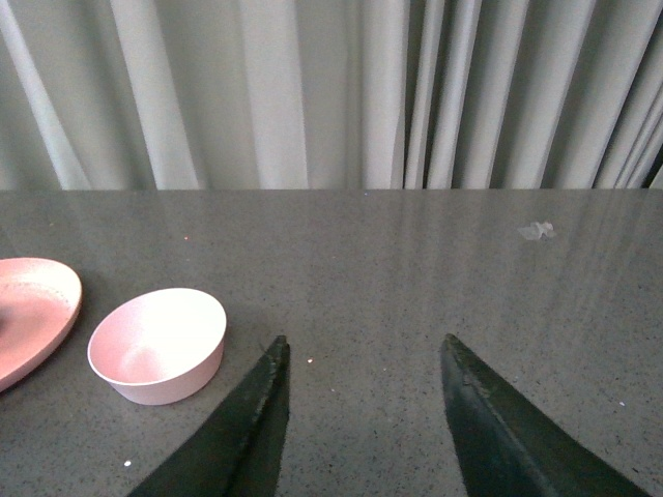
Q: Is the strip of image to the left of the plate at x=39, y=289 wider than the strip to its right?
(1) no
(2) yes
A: 1
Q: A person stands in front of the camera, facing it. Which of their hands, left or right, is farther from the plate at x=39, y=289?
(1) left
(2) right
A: 1
